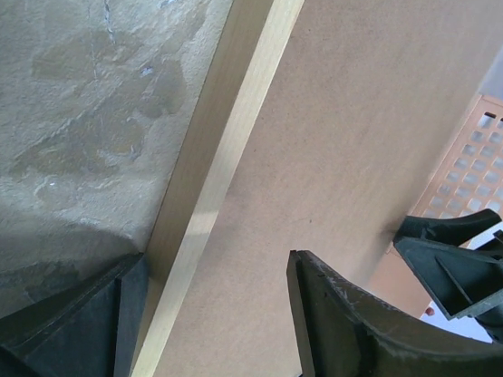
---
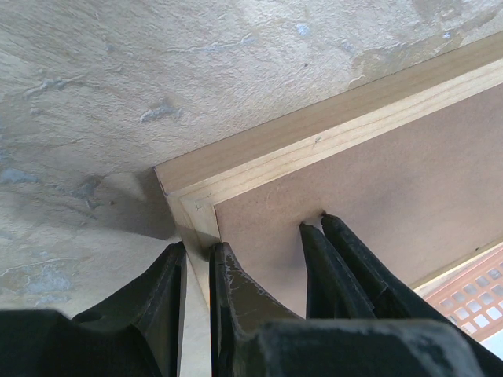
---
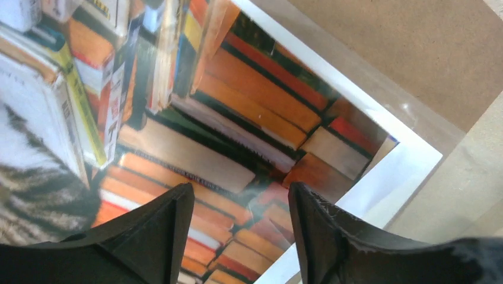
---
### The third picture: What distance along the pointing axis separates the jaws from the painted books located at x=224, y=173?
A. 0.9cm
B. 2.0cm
A

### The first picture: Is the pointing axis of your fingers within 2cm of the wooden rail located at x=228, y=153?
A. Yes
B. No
B

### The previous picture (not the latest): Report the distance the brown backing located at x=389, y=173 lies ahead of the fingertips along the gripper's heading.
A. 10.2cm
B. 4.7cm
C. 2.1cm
B

